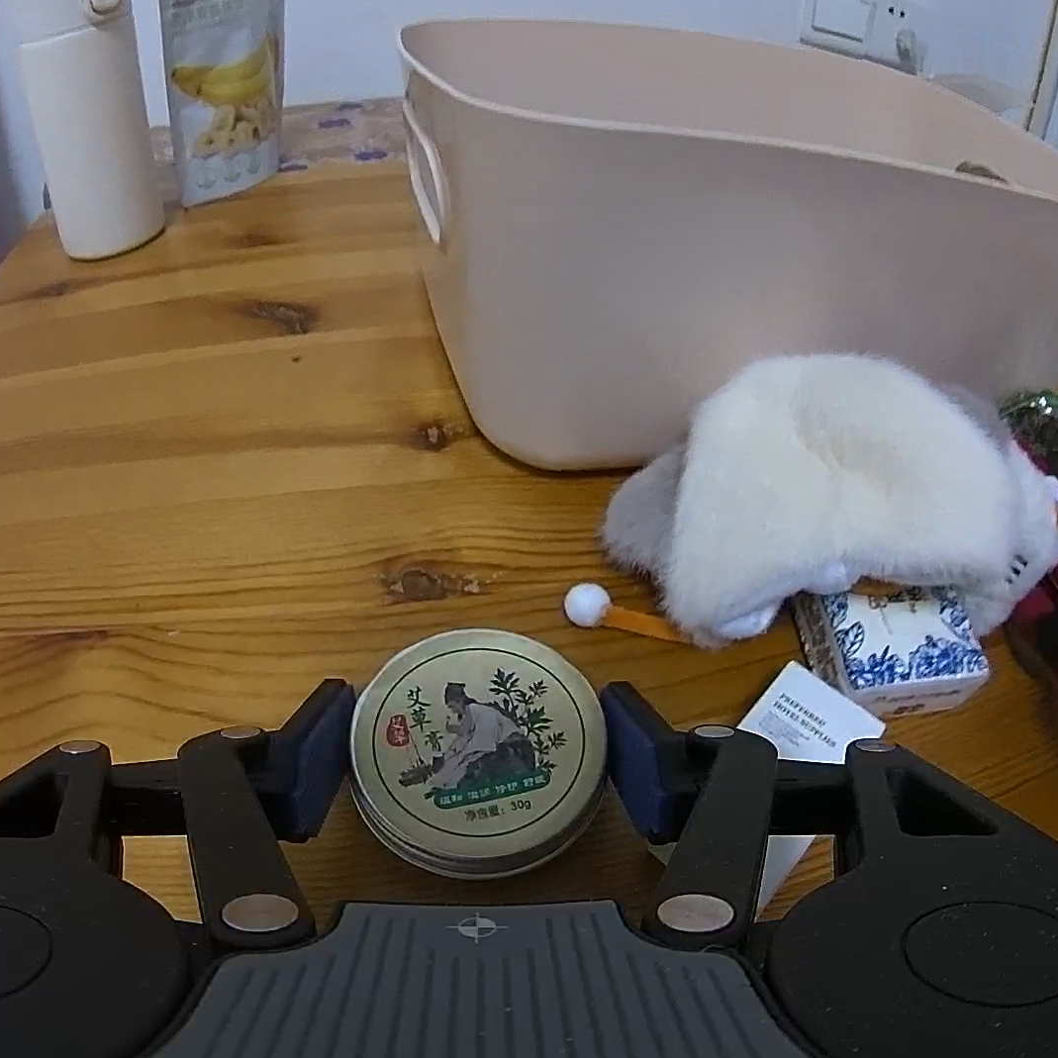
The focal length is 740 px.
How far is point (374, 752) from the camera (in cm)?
13.0
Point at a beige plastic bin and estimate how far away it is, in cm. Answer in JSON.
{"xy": [649, 210], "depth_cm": 16.1}
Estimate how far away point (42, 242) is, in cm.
39.1
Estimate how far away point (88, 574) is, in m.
0.209
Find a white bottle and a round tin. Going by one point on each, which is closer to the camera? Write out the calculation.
White bottle: at (72, 0), depth ≈ 25.3 cm
Round tin: at (479, 741), depth ≈ 13.1 cm
Comparison: 13.1 < 25.3
Closer to the camera: round tin
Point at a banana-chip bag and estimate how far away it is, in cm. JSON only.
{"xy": [226, 9], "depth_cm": 34.4}
